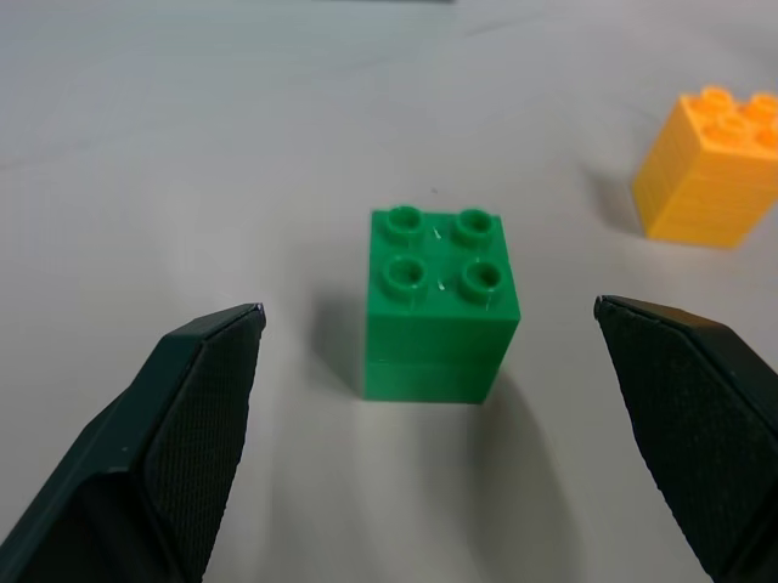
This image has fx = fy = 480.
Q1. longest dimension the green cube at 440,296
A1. I make the green cube at 440,296 about 48 mm.

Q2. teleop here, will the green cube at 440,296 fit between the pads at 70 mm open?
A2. Yes

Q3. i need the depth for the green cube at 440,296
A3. 102 mm.

